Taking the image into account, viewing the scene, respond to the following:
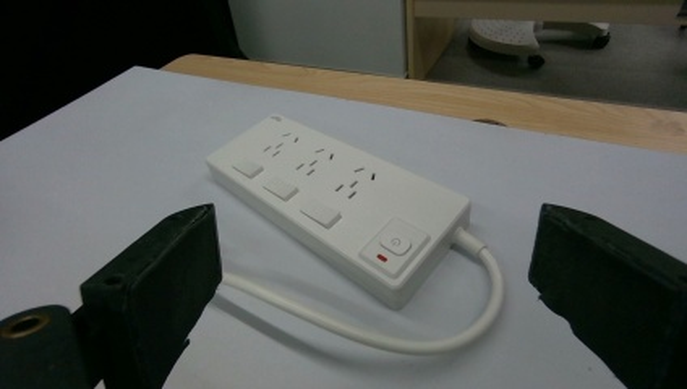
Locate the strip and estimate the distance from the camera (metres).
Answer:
(324, 195), 0.257 metres

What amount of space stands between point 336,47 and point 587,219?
165.2cm

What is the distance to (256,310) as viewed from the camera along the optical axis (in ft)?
0.742

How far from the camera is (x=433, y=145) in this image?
317mm

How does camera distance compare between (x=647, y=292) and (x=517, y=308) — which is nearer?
(x=647, y=292)

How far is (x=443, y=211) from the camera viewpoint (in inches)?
9.01

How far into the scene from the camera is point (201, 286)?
8.2 cm

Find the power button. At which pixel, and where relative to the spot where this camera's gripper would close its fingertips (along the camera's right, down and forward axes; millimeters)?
[394, 243], offset (23, 24, 102)

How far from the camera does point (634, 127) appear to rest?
323 mm

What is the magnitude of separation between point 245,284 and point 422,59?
5.061ft

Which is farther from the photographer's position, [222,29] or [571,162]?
[222,29]

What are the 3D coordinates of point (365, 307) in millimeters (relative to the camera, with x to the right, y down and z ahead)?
(14, 70, 217)

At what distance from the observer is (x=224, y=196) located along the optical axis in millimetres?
311

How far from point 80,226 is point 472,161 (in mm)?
348

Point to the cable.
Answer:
[391, 342]

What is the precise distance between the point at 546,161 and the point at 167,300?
294mm

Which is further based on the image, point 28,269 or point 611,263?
point 28,269

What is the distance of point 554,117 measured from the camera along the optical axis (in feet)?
1.152

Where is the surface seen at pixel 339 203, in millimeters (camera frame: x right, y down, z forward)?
(-2, 6, 248)

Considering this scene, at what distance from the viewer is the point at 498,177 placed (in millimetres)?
277
